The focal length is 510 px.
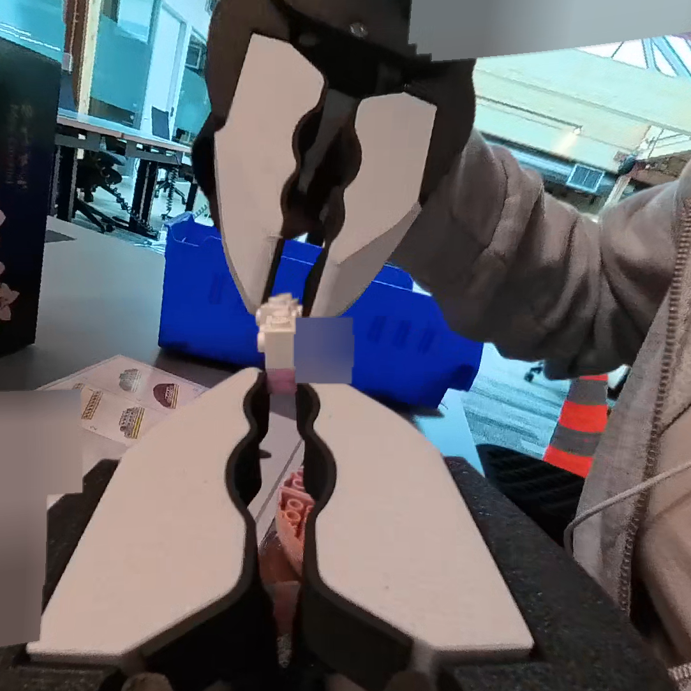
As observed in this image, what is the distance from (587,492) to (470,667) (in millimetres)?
245

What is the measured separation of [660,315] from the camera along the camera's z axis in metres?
0.272

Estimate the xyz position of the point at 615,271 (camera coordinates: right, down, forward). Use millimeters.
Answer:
(154, -39, 336)

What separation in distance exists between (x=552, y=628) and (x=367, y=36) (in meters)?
0.184

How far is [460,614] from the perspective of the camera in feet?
0.216

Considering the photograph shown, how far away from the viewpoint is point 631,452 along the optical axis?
0.246 m

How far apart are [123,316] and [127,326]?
0.030 metres

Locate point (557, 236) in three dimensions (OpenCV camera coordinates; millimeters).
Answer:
(116, -58, 322)

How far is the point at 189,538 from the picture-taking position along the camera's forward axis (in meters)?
0.073

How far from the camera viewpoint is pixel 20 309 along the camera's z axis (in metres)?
0.339

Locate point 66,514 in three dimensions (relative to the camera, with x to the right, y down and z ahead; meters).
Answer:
(-0.046, 0.028, 0.075)

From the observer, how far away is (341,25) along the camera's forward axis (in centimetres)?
18.5

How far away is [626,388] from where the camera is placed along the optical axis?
0.277 meters

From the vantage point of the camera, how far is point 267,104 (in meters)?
0.166

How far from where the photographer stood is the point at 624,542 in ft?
0.741
